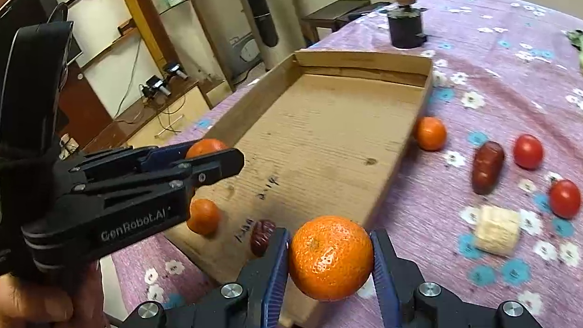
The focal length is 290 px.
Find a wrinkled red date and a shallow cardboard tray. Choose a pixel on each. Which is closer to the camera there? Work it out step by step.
Wrinkled red date: at (262, 229), depth: about 21.7 cm
Shallow cardboard tray: at (324, 128), depth: about 31.4 cm
Comparison: 21.7 < 31.4
Answer: wrinkled red date
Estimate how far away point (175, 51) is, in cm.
171.2
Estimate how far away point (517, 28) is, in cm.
40.8
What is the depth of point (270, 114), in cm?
35.9
